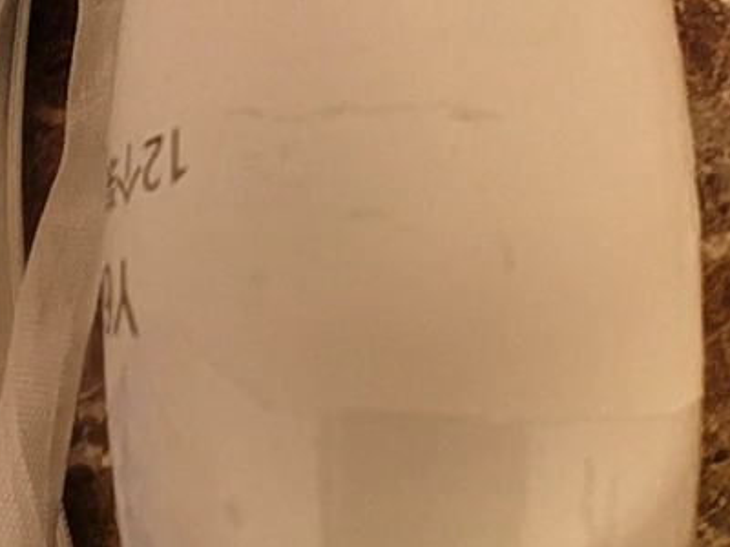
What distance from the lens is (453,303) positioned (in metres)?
0.045

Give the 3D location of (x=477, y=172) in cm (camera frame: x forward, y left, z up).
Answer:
(4.6, -0.8, 0.8)

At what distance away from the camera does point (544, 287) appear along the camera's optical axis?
0.150 feet

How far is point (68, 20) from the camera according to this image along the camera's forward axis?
116 millimetres

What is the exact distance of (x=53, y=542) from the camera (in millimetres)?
95

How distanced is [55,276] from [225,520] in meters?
0.073

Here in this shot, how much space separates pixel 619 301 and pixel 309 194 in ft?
0.084

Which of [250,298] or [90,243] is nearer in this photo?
[250,298]

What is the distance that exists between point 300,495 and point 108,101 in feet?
0.310

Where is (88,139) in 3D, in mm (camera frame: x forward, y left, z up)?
(113, 54, 27)

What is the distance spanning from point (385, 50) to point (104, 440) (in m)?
0.095

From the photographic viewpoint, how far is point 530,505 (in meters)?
0.045

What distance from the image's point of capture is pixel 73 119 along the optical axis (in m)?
0.114

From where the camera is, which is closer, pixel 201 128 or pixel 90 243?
pixel 201 128

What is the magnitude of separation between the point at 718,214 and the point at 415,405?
80 millimetres

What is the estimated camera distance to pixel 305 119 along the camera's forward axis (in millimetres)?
47

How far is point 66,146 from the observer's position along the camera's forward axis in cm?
11.3

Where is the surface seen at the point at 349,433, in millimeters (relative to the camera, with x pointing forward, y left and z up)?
(46, 1, -12)

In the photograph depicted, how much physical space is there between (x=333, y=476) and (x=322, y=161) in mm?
24

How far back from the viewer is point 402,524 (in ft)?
0.146

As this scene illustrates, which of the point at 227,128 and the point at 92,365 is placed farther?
the point at 92,365
